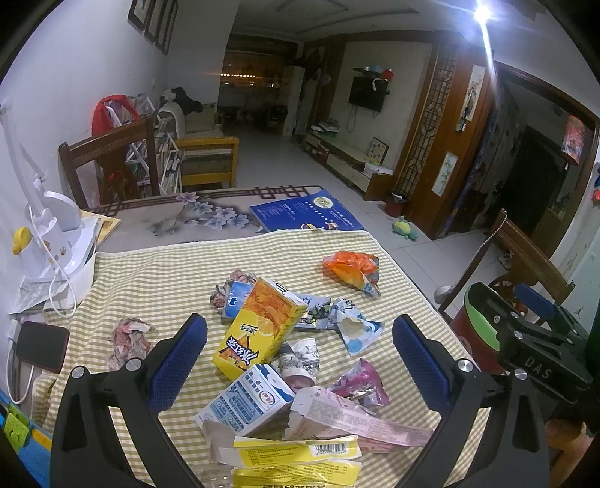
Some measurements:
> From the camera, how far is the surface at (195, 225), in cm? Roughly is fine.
50
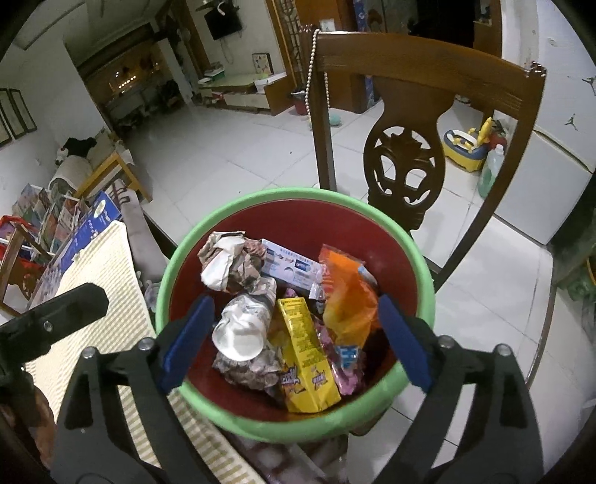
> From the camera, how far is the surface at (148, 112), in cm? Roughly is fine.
390
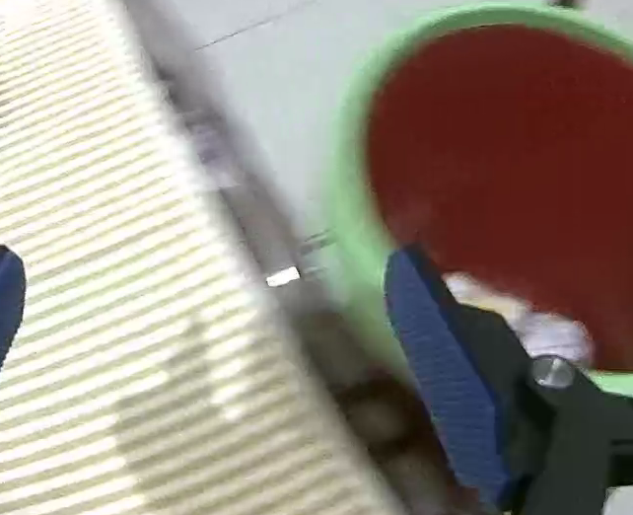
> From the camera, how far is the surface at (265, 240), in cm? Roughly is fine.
31
